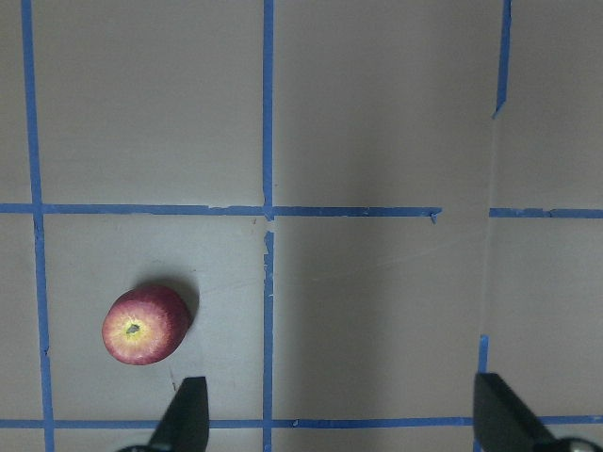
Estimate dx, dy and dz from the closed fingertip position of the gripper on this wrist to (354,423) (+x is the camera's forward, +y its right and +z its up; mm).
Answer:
(331, 45, -162)

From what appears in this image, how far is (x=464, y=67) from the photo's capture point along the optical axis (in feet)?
1.476

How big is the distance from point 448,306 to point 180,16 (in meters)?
0.410

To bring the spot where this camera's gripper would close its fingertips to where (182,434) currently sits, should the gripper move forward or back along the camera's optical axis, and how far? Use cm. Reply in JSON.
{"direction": "back", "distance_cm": 4.2}

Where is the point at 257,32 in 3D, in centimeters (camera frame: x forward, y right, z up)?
(43.8, -4.6, 19.6)

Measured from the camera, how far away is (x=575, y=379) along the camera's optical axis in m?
0.495

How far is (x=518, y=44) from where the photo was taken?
1.474 feet

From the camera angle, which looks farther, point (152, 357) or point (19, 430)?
point (19, 430)

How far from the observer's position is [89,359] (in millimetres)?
473

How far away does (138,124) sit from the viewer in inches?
17.52

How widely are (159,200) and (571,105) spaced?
17.43 inches

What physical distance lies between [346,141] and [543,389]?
35.8cm

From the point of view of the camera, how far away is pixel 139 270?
0.464 meters

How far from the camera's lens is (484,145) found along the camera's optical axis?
1.509 feet

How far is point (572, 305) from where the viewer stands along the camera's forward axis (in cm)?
48.4

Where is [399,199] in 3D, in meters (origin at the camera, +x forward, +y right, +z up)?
(0.463, 0.102, 0.030)

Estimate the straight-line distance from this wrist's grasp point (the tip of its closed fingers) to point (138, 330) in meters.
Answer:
0.308

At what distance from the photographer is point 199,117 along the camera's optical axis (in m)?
0.446

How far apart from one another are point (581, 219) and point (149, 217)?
1.519ft

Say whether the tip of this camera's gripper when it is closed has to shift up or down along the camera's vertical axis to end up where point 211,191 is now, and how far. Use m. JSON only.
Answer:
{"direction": "up", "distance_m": 0.095}

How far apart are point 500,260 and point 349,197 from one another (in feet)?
0.590

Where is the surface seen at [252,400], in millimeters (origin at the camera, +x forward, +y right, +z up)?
(484, -57, -192)

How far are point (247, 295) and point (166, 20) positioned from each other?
0.291 m

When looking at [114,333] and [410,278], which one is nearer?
[114,333]

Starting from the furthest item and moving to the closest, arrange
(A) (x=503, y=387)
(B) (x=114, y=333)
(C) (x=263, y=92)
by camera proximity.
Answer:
(C) (x=263, y=92), (B) (x=114, y=333), (A) (x=503, y=387)

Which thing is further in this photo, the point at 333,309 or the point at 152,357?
the point at 333,309

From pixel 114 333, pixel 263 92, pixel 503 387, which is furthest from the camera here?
pixel 263 92
